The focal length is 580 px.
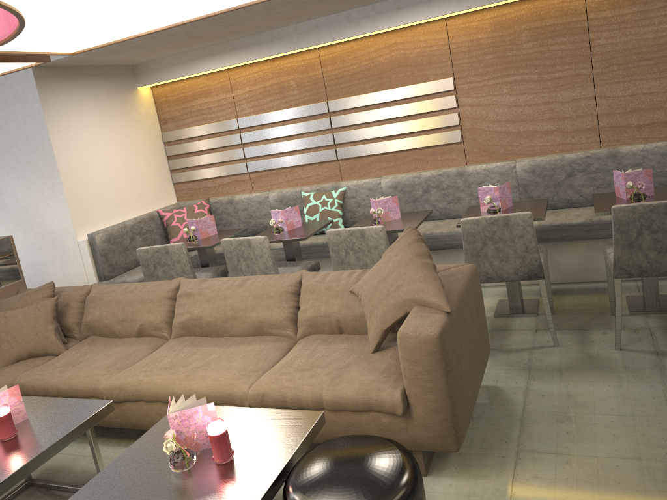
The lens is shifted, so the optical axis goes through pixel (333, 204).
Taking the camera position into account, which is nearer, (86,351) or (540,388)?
(540,388)

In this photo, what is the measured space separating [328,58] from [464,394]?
325 centimetres

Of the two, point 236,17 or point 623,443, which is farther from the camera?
point 236,17

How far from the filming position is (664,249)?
9.13 ft

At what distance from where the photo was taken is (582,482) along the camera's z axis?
2079 millimetres

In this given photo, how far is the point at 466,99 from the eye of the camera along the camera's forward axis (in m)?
4.43

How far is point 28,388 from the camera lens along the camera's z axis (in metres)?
3.00

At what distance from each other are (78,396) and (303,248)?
6.94 feet

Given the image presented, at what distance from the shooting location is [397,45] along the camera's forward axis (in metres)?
4.54

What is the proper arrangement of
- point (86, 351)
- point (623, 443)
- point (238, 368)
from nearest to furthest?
point (623, 443), point (238, 368), point (86, 351)

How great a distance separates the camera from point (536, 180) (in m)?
4.20

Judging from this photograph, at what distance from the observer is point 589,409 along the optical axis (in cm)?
250

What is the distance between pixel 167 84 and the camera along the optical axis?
17.8 feet

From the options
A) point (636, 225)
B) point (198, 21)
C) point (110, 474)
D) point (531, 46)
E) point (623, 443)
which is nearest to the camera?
point (110, 474)

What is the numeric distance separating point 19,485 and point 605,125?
416 cm

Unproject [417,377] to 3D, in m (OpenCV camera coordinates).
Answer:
(0.31, 0.64, 2.13)

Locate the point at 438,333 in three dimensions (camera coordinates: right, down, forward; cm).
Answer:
(38, 47, 209)

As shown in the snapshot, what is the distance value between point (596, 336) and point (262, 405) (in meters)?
1.88

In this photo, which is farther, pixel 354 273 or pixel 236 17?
pixel 236 17

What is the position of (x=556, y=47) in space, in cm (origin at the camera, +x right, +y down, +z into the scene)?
(159, -113, 412)

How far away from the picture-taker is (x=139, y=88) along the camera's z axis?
17.6 feet

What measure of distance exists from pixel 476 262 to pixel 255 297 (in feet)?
3.98

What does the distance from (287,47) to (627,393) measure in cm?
345
